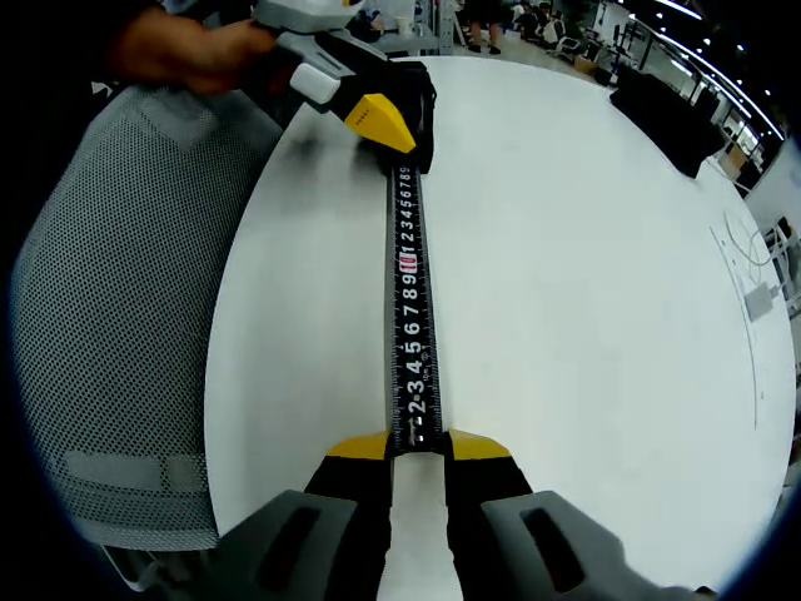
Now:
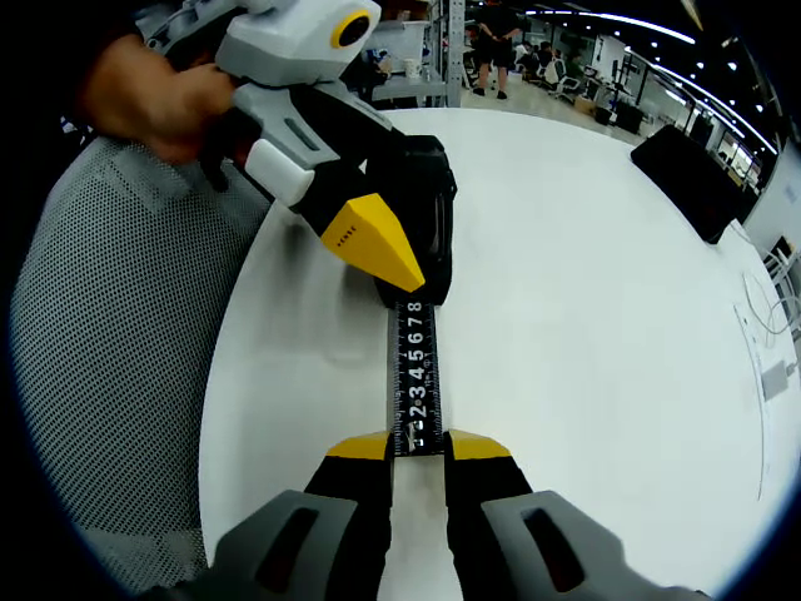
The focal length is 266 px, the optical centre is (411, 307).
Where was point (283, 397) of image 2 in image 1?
[298, 246]
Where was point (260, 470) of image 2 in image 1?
[273, 307]
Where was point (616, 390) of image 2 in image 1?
[580, 245]
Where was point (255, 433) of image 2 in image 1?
[271, 278]
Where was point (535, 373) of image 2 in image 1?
[503, 220]
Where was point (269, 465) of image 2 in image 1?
[281, 300]
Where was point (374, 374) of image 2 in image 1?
[373, 220]
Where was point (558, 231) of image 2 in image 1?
[526, 137]
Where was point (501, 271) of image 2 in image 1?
[474, 157]
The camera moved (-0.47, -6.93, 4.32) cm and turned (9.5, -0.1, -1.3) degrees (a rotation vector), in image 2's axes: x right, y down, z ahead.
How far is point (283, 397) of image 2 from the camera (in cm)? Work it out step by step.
Match in image 1: (298, 246)
Lens distortion: too large to triangulate
Estimated depth ≈ 13.8 cm
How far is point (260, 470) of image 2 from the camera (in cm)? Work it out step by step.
Match in image 1: (273, 307)
Lens distortion: too large to triangulate
Estimated depth ≈ 11.4 cm
